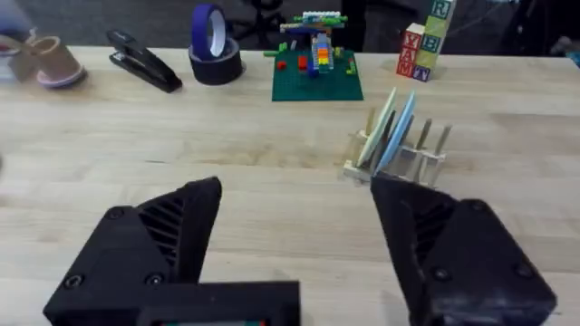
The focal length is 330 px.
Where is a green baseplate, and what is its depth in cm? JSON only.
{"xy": [335, 86], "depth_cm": 60.3}
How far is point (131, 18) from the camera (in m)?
2.712
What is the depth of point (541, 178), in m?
0.462
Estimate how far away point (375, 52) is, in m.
2.231
